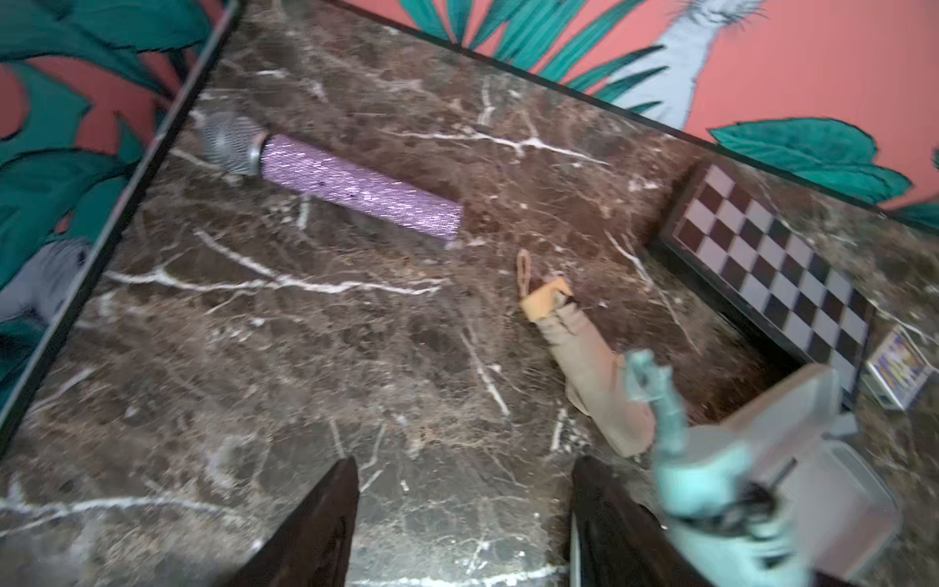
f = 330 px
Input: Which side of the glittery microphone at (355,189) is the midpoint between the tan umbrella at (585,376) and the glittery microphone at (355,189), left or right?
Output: Right
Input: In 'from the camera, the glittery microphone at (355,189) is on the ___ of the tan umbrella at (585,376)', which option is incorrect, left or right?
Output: Right
